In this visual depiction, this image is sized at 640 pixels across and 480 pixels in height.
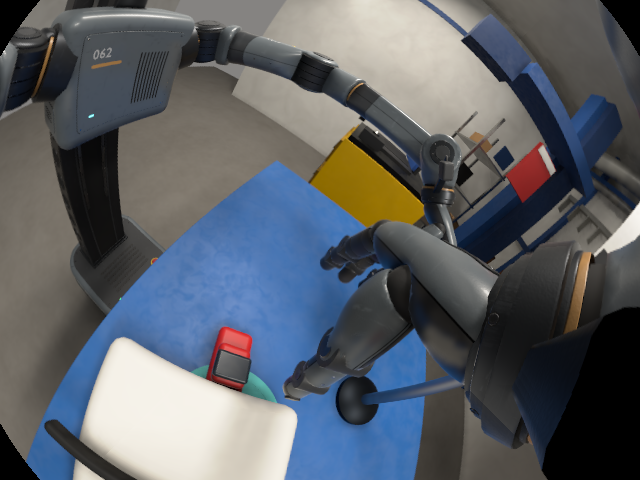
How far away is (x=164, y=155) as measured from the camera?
143.1 cm

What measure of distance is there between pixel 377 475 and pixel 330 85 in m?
0.882

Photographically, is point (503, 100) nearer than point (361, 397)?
No

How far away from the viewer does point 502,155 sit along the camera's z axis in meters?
2.034

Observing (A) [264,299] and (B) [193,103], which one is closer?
(A) [264,299]

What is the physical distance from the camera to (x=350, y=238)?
16.5 cm

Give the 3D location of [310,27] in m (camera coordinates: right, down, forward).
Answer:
(-0.126, -2.819, 1.988)

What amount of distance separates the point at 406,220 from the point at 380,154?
386 millimetres

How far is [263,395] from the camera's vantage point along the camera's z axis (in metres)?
0.314

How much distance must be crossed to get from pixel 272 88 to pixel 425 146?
3219 mm

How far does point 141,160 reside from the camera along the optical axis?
4.146ft

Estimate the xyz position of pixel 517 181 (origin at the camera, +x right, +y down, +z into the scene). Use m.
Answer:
(1.372, -0.406, 1.074)

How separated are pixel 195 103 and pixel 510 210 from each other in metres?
3.626

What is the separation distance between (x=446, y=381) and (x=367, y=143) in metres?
1.056

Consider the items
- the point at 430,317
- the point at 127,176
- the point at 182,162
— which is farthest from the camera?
the point at 182,162

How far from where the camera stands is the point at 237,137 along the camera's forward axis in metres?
2.161

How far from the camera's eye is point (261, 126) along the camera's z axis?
8.620 feet

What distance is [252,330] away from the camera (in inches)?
15.17

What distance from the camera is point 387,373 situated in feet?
1.610

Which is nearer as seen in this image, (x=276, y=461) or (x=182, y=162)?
(x=276, y=461)

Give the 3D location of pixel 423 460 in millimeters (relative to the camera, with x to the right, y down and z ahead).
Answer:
(839, 1787, 1015)

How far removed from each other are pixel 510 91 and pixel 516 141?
73.2 cm

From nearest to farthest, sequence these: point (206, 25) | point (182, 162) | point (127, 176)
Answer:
point (206, 25) < point (127, 176) < point (182, 162)
